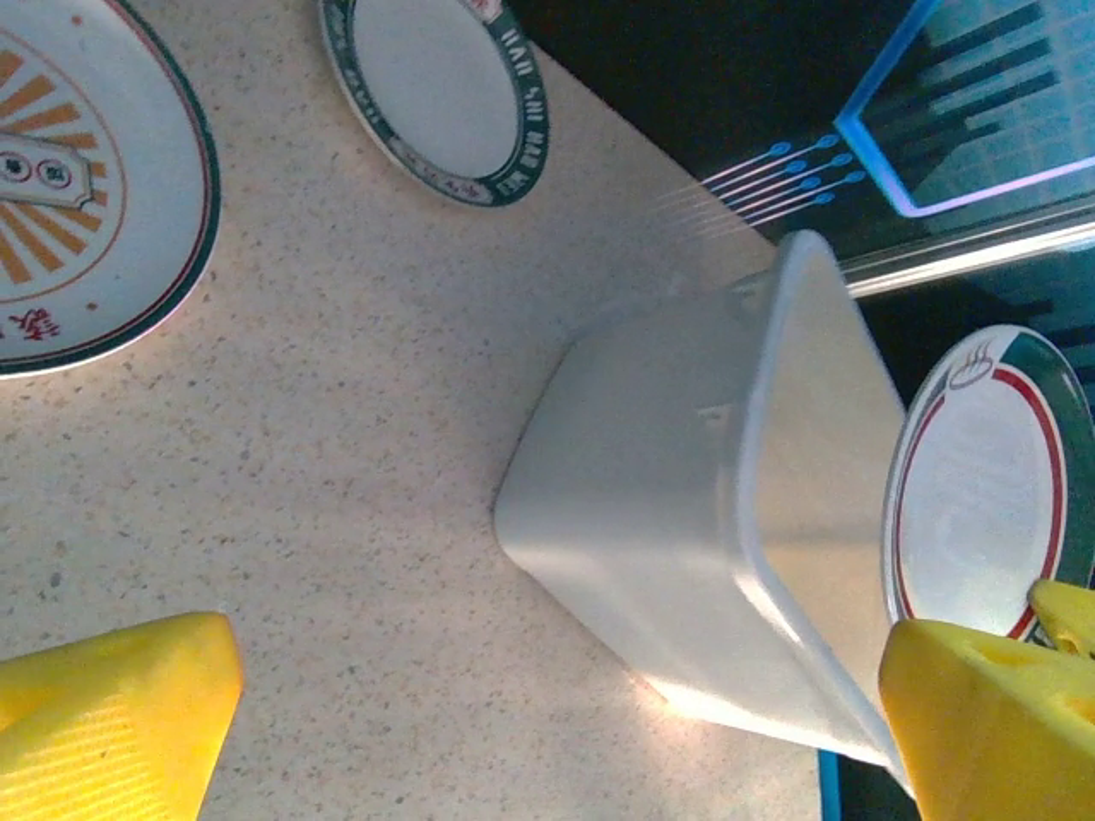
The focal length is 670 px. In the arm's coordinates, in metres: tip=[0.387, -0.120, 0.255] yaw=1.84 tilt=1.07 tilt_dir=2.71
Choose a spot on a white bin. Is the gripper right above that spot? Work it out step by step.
White bin: at (693, 488)
Where the gripper would land: (71, 607)
Offset right in the image ~ 0.190 m
Offset up in the image ~ 0.053 m
Image right, in the arm's axes = (cos(yaw), sin(yaw)) = (cos(1.84), sin(1.84)) = (-0.266, 0.964)
Image up, in the arm's axes = (-sin(yaw), cos(yaw)) = (-0.964, -0.266)
Move = offset right * image right + offset up * image up = 0.190 * (-0.266, 0.964) + 0.053 * (-0.964, -0.266) = (-0.102, 0.169) m
Goal = tip + move = (0.387, -0.120) + (-0.102, 0.169) = (0.285, 0.049) m
Length of the move = sqrt((-0.102)**2 + 0.169**2) = 0.197 m
Lined up (within 0.02 m)? 0.197 >= 0.02, so no
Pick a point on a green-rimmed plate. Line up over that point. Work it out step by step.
Green-rimmed plate: at (989, 512)
Where the gripper would land: (71, 607)
Offset right in the image ~ 0.322 m
Offset up in the image ~ 0.048 m
Image right, in the arm's axes = (cos(yaw), sin(yaw)) = (cos(1.84), sin(1.84)) = (-0.266, 0.964)
Image up, in the arm's axes = (-sin(yaw), cos(yaw)) = (-0.964, -0.266)
Move = offset right * image right + offset up * image up = 0.322 * (-0.266, 0.964) + 0.048 * (-0.964, -0.266) = (-0.132, 0.298) m
Goal = tip + move = (0.387, -0.120) + (-0.132, 0.298) = (0.255, 0.178) m
Length of the move = sqrt((-0.132)**2 + 0.298**2) = 0.326 m
Already lined up (within 0.02 m)? 0.326 >= 0.02, so no
